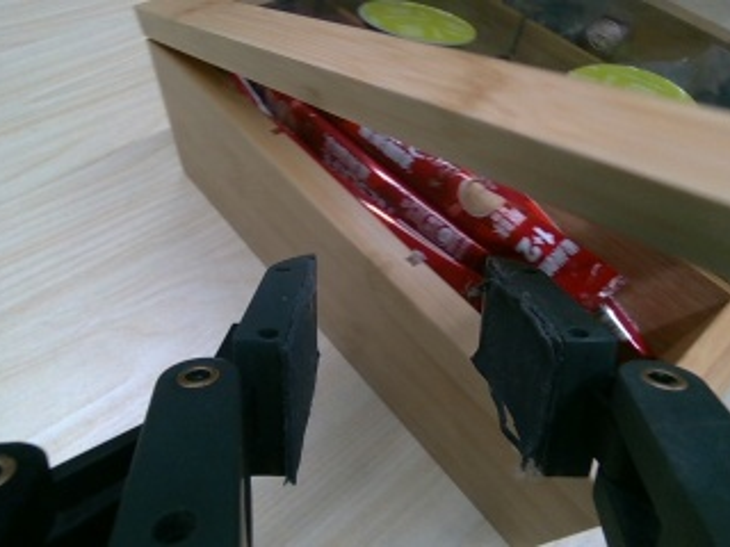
1. Straight-line distance, the point at [220, 203] to the point at [418, 377]? Answer in cm.
13.3 cm
2. Along the viewing direction, how far away is the point at [44, 94]? Answer in cm.
About 28.8 cm from the camera.
3. Give me the range from the camera to the point at [418, 377]. Answer in cm.
About 15.9 cm.
4. what is distance of the point at [37, 55] to the camera
Answer in cm.
The camera is 30.9 cm from the point at [37, 55].
5. What distance is there between the point at [674, 219] and the point at [37, 55]? Answer in cm.
Estimated: 37.1 cm.
6. whats closer to the camera the point at [213, 176] or the point at [674, 219]
It looks like the point at [674, 219] is nearer.
